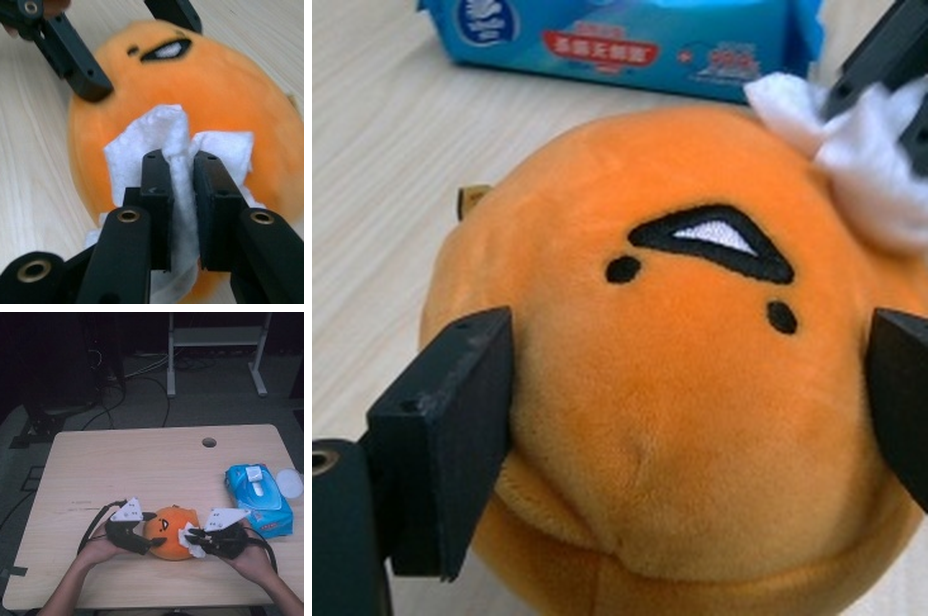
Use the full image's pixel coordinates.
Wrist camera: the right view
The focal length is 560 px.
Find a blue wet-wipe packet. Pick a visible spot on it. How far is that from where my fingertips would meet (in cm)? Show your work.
Where the fingertips would meet: pixel (688, 345), depth ≈ 11.4 cm
Blue wet-wipe packet: pixel (636, 32), depth ≈ 27.5 cm
Forward = object depth − fingertip depth = 27.5 − 11.4 = 16.1 cm
Right of the fingertips ≈ -1.2 cm
Down from the fingertips ≈ -14.4 cm
Distance = √(forward² + right² + down²) = √(16.1² + (-1.2)² + (-14.4)²) = 21.6 cm
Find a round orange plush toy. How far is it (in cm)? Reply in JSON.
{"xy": [675, 373], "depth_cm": 8.2}
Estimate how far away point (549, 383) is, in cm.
8.6
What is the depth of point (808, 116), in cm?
12.5
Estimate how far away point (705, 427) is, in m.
0.080
